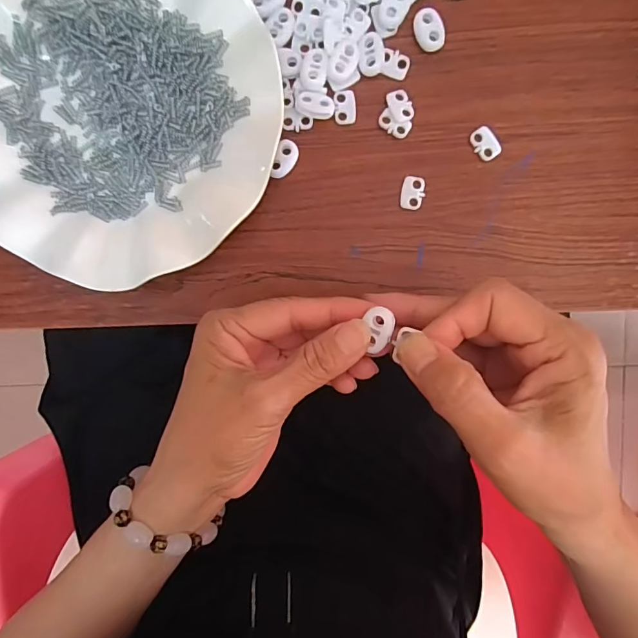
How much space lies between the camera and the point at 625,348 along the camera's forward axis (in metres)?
0.796

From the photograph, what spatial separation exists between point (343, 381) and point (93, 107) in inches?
8.32

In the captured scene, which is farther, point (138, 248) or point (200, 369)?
point (138, 248)

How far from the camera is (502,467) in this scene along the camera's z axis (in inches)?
6.87

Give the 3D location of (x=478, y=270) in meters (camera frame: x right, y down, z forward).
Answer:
(0.095, -0.028, 0.272)

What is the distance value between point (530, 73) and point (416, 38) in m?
0.070

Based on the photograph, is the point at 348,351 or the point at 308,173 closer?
the point at 348,351

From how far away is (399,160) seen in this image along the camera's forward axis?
0.271 m

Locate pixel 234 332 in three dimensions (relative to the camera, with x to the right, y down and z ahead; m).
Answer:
(-0.041, 0.007, 0.214)

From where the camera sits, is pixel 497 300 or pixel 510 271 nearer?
pixel 497 300

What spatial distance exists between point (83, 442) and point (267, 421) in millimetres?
266

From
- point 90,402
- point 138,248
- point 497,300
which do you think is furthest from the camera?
point 90,402

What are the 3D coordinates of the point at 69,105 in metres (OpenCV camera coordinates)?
(-0.144, -0.122, 0.261)

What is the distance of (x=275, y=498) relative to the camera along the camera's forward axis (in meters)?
0.334

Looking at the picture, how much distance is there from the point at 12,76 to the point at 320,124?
17.5 centimetres

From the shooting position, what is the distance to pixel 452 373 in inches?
7.18

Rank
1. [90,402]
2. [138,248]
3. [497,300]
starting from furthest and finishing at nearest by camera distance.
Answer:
1. [90,402]
2. [138,248]
3. [497,300]

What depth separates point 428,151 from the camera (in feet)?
0.889

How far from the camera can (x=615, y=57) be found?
275 millimetres

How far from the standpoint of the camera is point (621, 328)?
79.9 cm

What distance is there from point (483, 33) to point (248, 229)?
0.176m

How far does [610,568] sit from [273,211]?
253 millimetres

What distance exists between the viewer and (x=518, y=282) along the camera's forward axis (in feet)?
0.896
